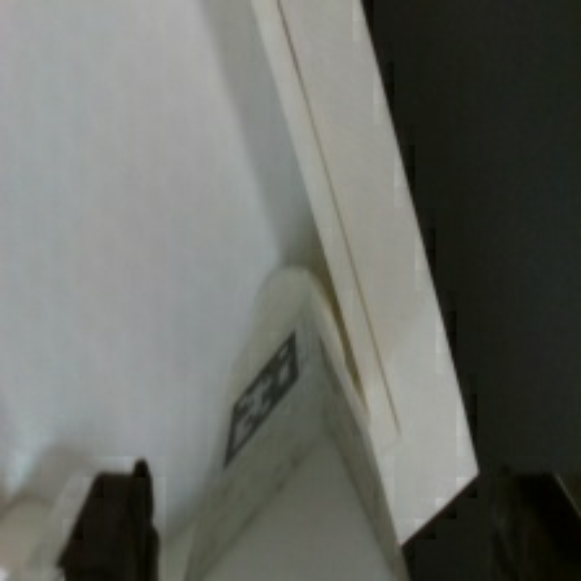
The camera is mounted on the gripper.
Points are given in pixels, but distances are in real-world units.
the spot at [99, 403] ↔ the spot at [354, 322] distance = 99 millimetres
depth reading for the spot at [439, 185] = 153 millimetres
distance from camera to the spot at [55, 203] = 147 millimetres
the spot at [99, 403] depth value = 157 millimetres
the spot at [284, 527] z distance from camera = 66 millimetres
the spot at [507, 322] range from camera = 161 millimetres
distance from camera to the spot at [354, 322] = 130 millimetres
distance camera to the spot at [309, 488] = 65 millimetres
